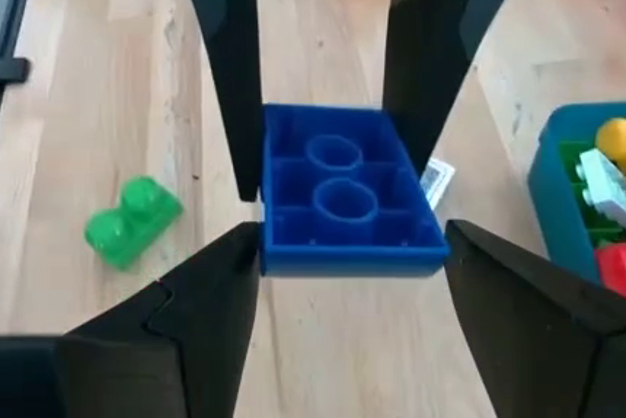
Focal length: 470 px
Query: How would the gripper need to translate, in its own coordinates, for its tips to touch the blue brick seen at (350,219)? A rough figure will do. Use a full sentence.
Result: Measured from the fingertips in the gripper frame, the blue brick seen at (350,219) lies 0 cm left, 1 cm up and 2 cm back.
